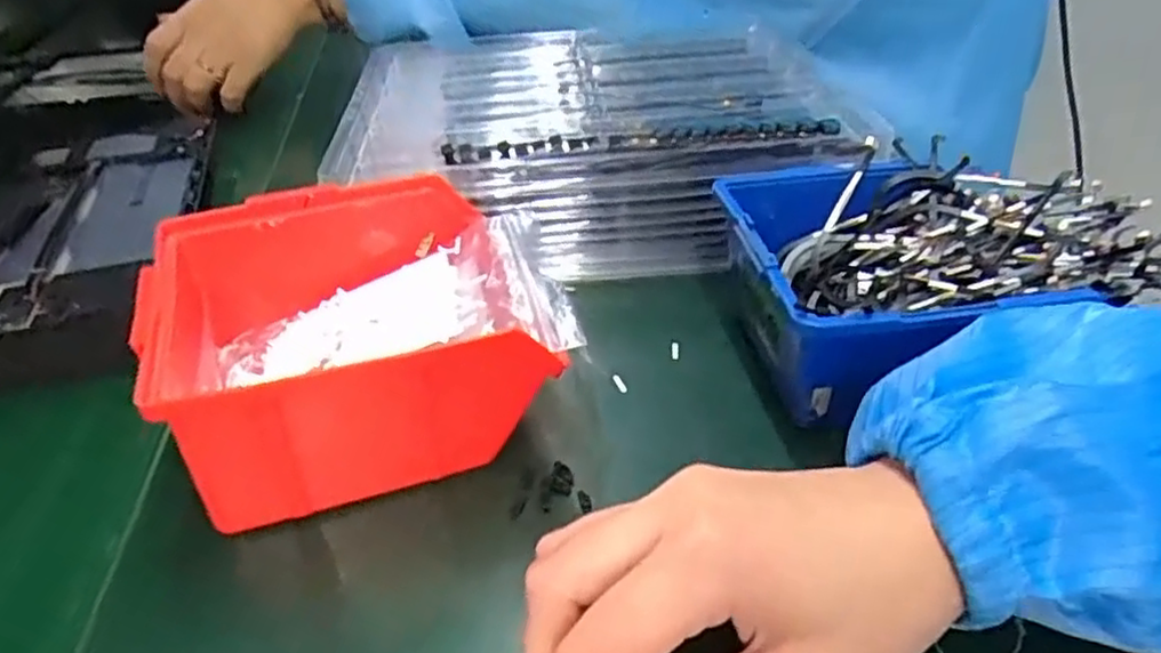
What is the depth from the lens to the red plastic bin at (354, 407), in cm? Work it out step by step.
Opposite edges: (183, 462), (566, 357)
Physical size parallel to the image plane ≈ 15.6 cm
Apparent size = sqrt((566 - 183)^2 + (462 - 357)^2) = 397 px
Focal length ≈ 780 px
Distance from the camera = focal length * physical size / apparent size = 780 * 15.6 / 397 = 30.6 cm
